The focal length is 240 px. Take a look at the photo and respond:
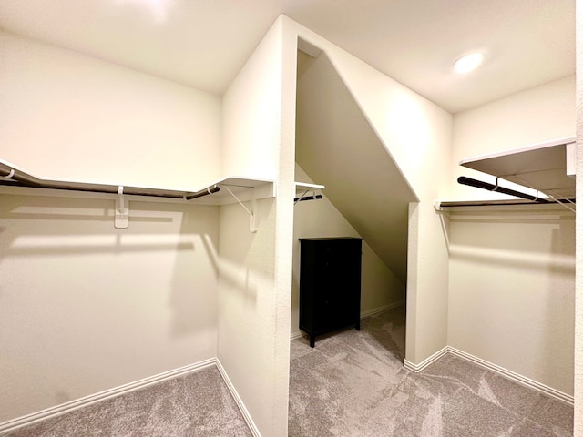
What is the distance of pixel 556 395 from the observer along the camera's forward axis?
71.2 inches

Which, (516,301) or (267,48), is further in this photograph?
(516,301)

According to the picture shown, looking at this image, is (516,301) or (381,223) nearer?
(516,301)

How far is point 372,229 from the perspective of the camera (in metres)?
2.92

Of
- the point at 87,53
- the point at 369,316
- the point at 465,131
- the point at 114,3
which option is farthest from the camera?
the point at 369,316

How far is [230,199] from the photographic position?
1.85m

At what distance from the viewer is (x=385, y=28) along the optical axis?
1415 millimetres

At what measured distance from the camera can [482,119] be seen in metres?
2.25

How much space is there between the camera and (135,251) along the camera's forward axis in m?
1.81

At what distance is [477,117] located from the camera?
228cm

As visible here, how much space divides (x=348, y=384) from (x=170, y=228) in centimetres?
191

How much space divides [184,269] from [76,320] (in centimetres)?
73

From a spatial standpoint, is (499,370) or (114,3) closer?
(114,3)

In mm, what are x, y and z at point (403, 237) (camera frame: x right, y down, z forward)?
(1272, 213, 2725)

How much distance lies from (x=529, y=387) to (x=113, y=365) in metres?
3.24

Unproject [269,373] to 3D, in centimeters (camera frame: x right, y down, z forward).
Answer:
(-12, 86, 133)

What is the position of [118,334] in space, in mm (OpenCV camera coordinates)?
(-1276, 858, 1767)

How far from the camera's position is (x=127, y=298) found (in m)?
1.79

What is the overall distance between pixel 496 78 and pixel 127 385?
3643mm

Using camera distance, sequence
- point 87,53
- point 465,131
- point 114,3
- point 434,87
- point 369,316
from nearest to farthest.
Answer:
point 114,3
point 87,53
point 434,87
point 465,131
point 369,316

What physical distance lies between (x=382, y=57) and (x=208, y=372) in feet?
9.16

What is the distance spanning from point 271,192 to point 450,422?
190 cm

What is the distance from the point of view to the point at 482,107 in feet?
7.38
